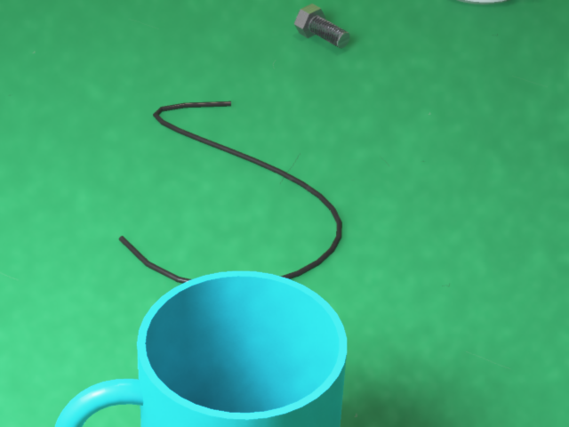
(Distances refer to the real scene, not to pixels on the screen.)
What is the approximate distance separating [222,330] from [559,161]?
12.06 inches

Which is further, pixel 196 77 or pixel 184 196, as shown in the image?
pixel 196 77

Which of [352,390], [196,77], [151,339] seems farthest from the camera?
[196,77]

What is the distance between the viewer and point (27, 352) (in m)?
0.68

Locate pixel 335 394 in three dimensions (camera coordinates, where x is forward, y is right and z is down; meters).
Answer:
(0.534, 0.020, 0.070)

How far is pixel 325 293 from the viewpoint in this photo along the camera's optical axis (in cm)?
72.0

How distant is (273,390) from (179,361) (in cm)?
4.9

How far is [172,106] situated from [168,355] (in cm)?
29.2

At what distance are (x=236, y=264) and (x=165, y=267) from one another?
38 mm

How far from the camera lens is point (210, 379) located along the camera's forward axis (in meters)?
0.61

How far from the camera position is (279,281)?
1.868ft

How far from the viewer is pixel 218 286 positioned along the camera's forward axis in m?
0.57

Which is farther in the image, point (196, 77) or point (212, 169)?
point (196, 77)

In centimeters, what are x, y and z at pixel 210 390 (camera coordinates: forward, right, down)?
(61.0, -3.3, 7.8)

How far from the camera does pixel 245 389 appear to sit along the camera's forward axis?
614 mm

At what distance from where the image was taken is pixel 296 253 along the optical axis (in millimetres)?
743

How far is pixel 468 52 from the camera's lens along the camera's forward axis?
2.970 ft

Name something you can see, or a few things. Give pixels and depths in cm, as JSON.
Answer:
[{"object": "bolt", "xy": [320, 27], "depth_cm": 89.9}]
